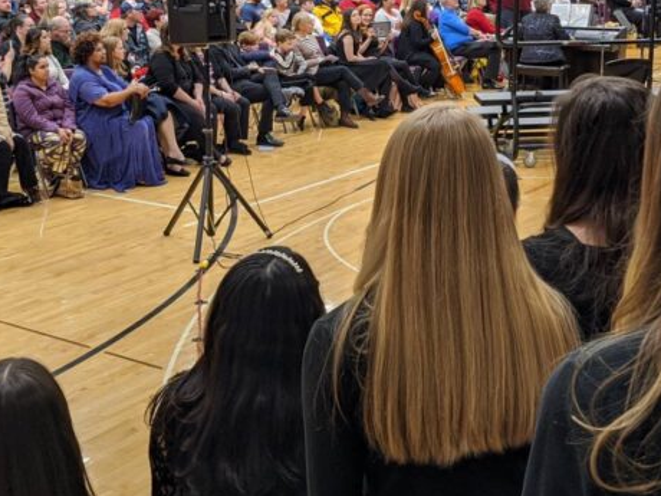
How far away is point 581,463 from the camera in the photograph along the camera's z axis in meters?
1.12

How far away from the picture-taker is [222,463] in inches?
73.0

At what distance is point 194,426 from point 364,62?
928 centimetres

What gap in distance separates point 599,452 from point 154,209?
6656 millimetres

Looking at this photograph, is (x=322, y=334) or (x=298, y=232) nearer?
(x=322, y=334)

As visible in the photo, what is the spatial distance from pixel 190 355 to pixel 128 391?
0.46 m

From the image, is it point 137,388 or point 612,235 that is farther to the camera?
point 137,388

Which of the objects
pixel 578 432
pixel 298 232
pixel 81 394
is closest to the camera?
pixel 578 432

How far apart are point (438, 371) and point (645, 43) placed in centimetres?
588

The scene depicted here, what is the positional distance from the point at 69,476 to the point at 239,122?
7.62m

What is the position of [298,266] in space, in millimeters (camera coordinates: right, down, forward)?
(-55, 30, 1862)

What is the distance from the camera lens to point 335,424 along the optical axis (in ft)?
5.05

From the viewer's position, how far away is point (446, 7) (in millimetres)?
12130

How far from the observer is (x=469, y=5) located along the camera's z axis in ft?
50.4

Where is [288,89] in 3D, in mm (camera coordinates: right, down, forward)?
(-409, -1529, 10325)

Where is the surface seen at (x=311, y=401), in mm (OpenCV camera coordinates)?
(-27, 213, 1541)

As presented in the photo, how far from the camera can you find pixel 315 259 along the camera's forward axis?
20.8 feet

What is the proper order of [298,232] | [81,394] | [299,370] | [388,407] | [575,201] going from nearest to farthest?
1. [388,407]
2. [299,370]
3. [575,201]
4. [81,394]
5. [298,232]

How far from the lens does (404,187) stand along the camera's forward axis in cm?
156

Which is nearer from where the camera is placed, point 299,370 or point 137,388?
point 299,370

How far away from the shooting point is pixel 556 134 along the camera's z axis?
2.28 meters

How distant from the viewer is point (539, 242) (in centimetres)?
217

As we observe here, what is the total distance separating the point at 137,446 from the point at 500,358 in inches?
107
